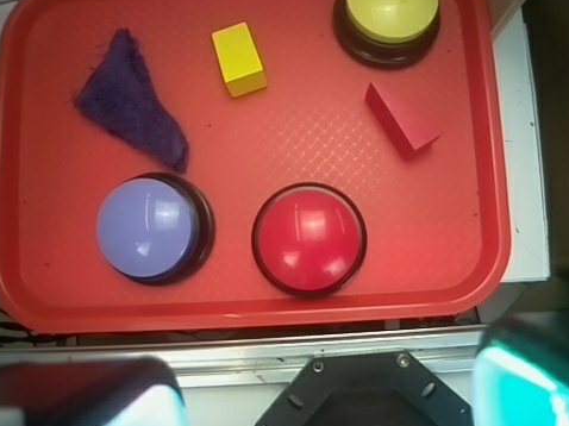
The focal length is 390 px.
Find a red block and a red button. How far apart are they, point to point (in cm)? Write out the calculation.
Red block: at (401, 119), depth: about 29.5 cm
Red button: at (308, 236), depth: about 27.9 cm
Difference in the image plane: about 11.2 cm
Depth difference = 29.5 - 27.9 = 1.6 cm
Straight-line distance = sqrt(difference in the image plane^2 + depth difference^2) = sqrt(11.2^2 + 1.6^2) = 11.3 cm
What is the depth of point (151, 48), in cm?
32.2
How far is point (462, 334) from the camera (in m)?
0.30
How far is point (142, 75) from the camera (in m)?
0.32
